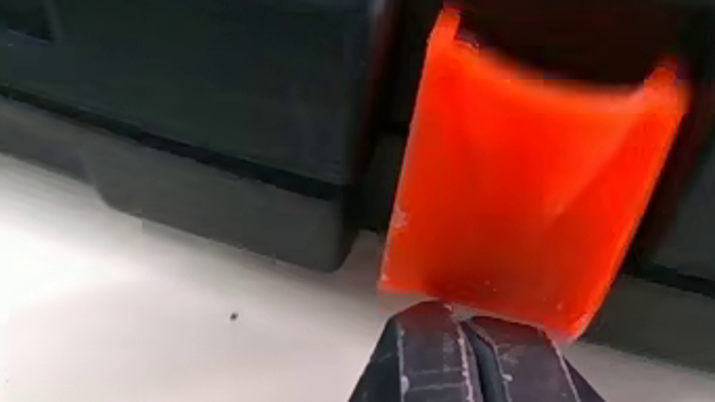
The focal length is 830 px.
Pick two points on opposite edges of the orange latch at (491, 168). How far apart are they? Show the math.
Physical size ≈ 2.7 cm
Edge pixels: (409, 148), (644, 206)
Apparent size = √((644 − 409)² + (206 − 148)²) = 242 px
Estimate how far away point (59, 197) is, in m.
0.132
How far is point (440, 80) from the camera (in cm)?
8.3
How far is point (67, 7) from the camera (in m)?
0.091
